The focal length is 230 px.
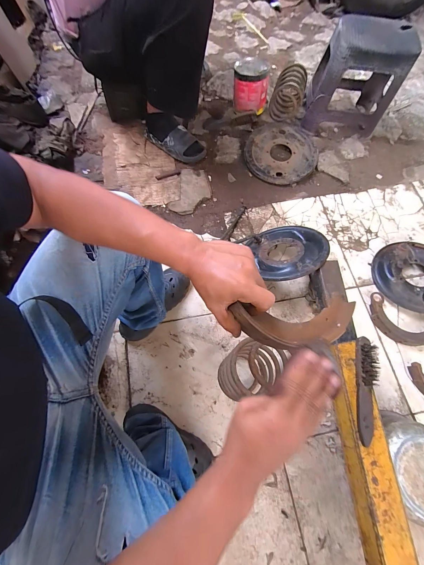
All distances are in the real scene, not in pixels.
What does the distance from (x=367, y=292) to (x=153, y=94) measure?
1009mm

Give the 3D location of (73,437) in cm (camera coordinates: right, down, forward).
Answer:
(-19.7, 22.2, 32.1)

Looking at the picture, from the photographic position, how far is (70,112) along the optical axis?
1.049 m

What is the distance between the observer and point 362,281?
32.48 inches

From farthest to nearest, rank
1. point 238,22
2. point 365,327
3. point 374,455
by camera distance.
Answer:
point 238,22 > point 365,327 > point 374,455

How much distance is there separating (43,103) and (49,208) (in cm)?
115.1

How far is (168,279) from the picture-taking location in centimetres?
74.9

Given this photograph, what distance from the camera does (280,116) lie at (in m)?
1.092

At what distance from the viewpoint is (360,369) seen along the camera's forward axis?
1.787 feet

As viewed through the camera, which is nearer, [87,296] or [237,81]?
[87,296]

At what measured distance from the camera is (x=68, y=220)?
0.911 ft

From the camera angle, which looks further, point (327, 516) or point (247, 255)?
point (327, 516)

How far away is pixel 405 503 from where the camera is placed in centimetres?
49.7

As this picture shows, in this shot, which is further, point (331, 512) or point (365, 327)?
point (365, 327)

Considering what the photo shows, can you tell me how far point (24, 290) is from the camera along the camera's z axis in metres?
0.364

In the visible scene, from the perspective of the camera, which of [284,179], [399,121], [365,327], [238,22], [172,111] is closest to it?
[365,327]

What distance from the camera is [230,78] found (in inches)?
46.64

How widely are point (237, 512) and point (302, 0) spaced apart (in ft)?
7.555

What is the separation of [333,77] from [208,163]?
547 millimetres

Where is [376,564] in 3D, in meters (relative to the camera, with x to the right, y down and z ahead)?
(0.327, 0.563, 0.450)

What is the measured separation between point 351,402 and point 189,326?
47.6cm

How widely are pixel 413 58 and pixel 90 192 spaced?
1151 mm

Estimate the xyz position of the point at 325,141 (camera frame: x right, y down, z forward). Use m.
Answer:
(0.509, -0.631, 1.066)
